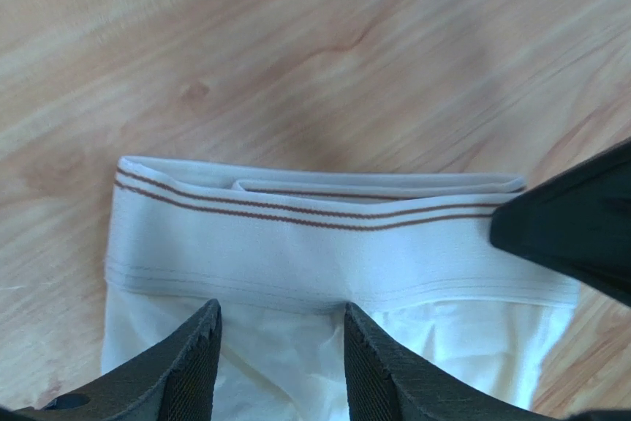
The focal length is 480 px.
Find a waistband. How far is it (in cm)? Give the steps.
Position in the image: (297, 241)
Opposite edges: (109, 228), (491, 247)
Size in the image = √((491 − 109)² + (247 − 228)²) = 382 px
Physical size ≈ 12.1 cm
Distance from the camera = focal length × physical size / size in the image = 480 × 12.1 / 382 = 15.2 cm
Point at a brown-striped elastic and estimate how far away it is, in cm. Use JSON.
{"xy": [142, 192], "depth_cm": 14.3}
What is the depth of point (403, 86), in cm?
18.1
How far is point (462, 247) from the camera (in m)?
0.15
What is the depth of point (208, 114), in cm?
15.8
